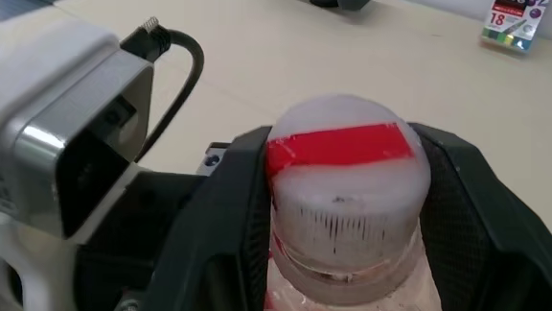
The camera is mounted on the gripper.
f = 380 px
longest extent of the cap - 2 inches
